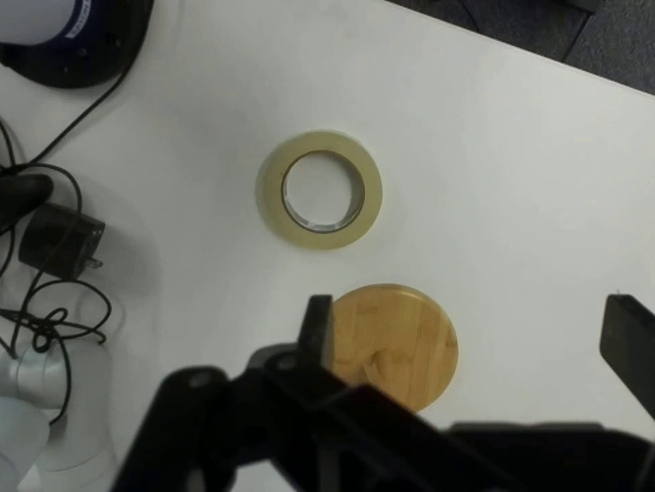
Query: narrower than 3.3 in, the tape? Yes or no?
Result: No
Query: How far away from the viewer does the tape sit? Roughly is fine.
Result: 20 in
